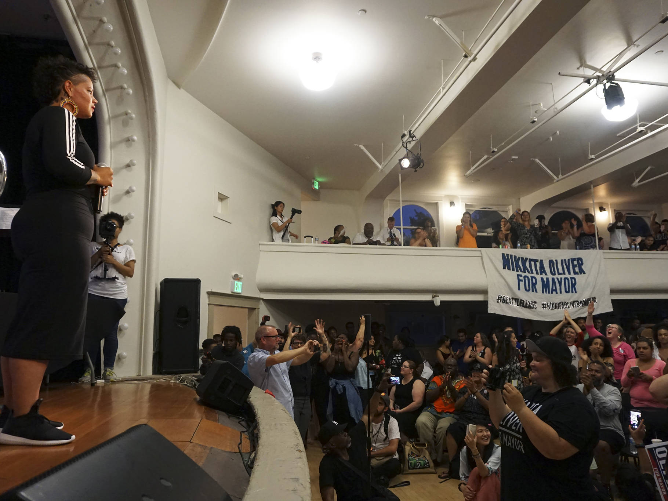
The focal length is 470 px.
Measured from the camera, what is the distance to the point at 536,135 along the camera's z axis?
8182mm

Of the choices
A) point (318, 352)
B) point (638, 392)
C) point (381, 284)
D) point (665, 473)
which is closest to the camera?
point (665, 473)

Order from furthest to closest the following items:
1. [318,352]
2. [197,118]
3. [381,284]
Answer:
[381,284] → [197,118] → [318,352]

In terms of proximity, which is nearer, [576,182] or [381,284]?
[381,284]

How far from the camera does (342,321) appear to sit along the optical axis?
10.7m

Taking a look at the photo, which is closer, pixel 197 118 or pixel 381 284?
pixel 197 118

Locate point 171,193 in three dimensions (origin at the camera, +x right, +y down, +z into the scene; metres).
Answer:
(-1.92, -0.68, 5.68)

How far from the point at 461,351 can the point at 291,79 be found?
15.9 ft

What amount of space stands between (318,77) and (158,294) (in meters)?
2.97

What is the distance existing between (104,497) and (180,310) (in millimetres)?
4525

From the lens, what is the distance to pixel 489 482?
330 cm

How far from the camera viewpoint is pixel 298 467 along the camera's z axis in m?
0.94

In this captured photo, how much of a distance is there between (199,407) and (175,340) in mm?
2742

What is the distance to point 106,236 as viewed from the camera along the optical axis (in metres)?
3.92

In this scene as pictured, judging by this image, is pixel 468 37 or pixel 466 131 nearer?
pixel 468 37

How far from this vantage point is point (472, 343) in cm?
763

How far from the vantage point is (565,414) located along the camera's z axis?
170cm

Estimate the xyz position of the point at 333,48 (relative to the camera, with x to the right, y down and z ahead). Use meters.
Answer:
(-0.01, -2.40, 5.66)

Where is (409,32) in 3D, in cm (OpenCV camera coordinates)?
(85, -246, 533)

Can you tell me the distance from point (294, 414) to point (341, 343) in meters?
1.50

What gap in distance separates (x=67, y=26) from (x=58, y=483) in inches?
163

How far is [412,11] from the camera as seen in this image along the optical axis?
4968mm

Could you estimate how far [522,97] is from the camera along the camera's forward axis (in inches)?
270
